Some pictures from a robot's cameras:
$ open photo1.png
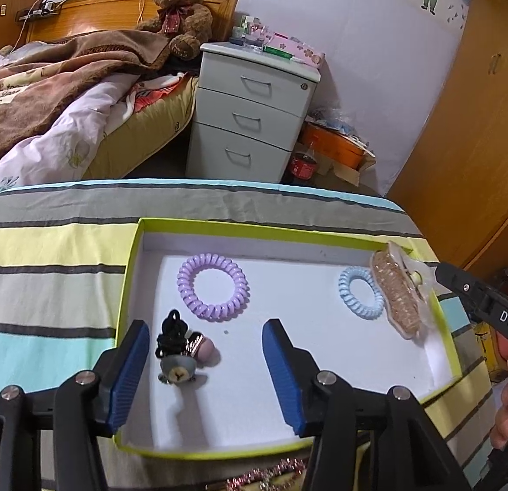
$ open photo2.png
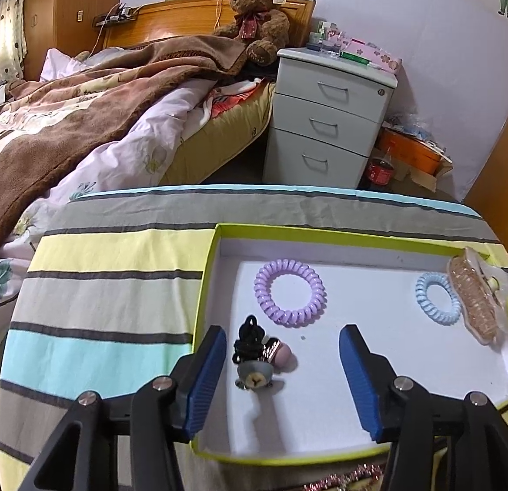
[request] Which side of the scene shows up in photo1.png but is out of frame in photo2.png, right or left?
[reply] Right
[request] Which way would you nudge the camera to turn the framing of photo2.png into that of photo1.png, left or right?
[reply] Right
